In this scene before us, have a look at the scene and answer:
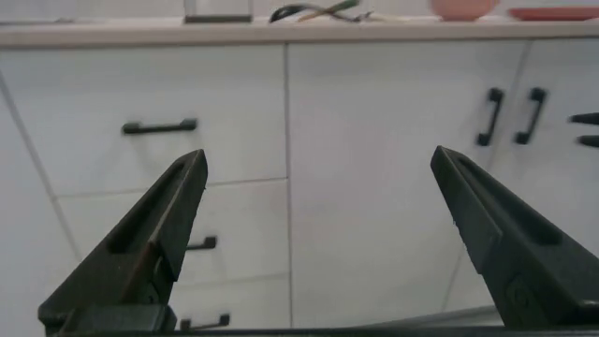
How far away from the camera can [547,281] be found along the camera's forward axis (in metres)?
0.070

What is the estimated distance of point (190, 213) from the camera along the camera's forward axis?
109 mm

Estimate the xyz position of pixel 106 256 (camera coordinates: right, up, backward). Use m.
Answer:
(-0.050, -0.022, -0.078)

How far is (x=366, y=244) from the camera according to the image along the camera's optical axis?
63.4cm

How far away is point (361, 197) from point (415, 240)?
18.2 cm

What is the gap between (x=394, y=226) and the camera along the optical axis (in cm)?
62.1

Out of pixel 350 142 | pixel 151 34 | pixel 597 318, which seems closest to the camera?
pixel 597 318

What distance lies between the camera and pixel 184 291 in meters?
0.614

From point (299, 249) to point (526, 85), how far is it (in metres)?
0.502

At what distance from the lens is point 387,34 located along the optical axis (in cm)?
43.3

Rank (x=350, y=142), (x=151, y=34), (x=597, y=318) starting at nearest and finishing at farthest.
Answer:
1. (x=597, y=318)
2. (x=151, y=34)
3. (x=350, y=142)

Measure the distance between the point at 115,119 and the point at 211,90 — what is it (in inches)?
5.80

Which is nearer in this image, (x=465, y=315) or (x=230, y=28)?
(x=230, y=28)

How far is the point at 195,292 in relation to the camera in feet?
2.030

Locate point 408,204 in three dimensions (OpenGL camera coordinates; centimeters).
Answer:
(21.7, -6.3, -60.0)

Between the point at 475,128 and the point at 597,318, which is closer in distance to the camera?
the point at 597,318

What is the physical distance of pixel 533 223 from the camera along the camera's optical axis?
0.085 m

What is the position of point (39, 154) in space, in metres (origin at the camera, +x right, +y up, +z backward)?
(-0.385, 0.026, -0.450)

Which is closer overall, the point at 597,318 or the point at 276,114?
the point at 597,318

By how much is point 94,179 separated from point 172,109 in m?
0.176

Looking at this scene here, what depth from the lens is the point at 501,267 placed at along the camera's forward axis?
0.085 m

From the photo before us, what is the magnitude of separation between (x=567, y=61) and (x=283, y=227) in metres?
0.569

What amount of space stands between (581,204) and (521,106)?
13.94 inches
